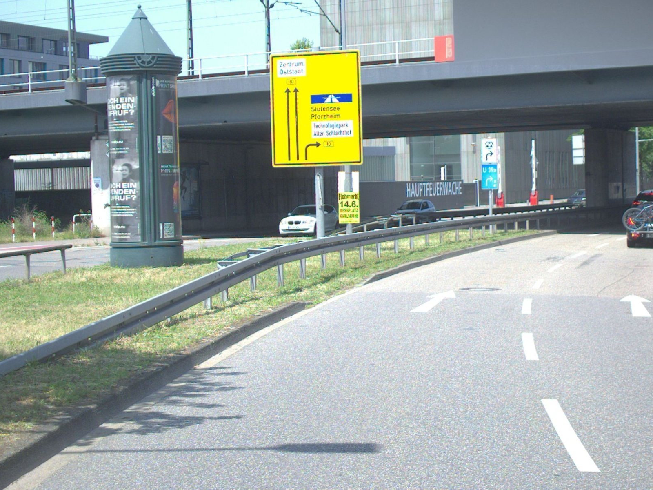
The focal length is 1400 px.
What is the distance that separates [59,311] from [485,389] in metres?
8.23

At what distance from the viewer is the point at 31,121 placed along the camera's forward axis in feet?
228

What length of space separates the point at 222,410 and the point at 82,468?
255 cm

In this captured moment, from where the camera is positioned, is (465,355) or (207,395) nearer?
(207,395)

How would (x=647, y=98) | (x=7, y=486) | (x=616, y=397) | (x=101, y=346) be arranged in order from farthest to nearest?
(x=647, y=98)
(x=101, y=346)
(x=616, y=397)
(x=7, y=486)

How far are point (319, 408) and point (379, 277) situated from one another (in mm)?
16775

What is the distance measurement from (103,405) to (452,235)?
3255cm

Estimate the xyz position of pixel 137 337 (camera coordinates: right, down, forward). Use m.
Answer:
(-1.91, 0.92, 14.13)

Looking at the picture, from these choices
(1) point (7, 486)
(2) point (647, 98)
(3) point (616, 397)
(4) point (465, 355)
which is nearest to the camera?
(1) point (7, 486)

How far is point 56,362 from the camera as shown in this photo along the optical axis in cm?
1210

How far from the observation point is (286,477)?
7.85m

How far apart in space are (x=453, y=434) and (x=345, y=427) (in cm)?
80

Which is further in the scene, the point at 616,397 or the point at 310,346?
the point at 310,346

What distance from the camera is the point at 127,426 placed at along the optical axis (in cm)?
967

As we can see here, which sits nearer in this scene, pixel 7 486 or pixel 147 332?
pixel 7 486

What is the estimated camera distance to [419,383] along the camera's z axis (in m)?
12.1

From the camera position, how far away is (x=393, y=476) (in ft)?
26.0

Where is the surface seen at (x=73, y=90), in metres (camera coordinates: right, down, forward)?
(-11.79, -7.14, 65.17)

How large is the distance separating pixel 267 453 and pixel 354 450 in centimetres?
55

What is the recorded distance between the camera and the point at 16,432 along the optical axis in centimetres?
852

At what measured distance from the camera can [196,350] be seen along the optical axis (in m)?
13.3

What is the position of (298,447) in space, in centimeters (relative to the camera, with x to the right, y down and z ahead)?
(-18, 128, 889)

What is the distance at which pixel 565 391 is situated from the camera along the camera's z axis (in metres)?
11.7
